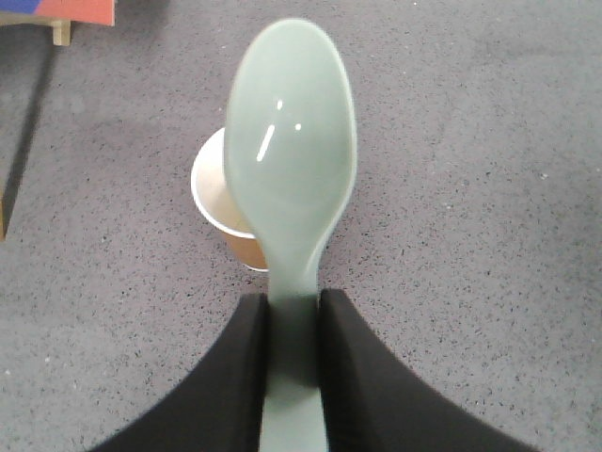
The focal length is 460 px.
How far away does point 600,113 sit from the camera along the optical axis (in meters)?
0.481

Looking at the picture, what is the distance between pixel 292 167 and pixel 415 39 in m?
0.452

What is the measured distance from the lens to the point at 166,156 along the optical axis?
0.470 meters

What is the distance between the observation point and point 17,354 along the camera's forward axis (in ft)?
1.273

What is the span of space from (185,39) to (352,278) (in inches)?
13.12

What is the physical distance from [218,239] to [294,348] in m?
0.324

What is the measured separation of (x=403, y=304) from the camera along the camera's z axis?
40.1cm

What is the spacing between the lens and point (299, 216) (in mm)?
134

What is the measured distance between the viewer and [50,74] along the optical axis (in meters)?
0.514

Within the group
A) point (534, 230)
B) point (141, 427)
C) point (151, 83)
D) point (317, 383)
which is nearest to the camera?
point (141, 427)

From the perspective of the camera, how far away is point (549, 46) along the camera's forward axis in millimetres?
520

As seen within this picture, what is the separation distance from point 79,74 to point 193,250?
0.250 meters

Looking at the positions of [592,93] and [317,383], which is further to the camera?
[592,93]

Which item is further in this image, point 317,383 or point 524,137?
point 524,137

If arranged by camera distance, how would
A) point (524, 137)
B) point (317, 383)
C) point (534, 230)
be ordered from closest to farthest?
point (317, 383) < point (534, 230) < point (524, 137)

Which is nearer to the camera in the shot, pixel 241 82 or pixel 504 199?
pixel 241 82

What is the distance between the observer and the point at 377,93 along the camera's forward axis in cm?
49.9

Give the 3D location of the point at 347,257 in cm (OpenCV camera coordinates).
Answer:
(5.2, 4.8, 42.0)

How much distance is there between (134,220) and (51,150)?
0.122 m

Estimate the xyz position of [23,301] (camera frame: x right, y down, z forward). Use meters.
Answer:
(-0.231, 0.084, 0.407)

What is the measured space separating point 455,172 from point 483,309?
0.440ft

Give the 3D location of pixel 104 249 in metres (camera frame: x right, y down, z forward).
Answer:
(-0.170, 0.040, 0.428)

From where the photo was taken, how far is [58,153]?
47.1 cm
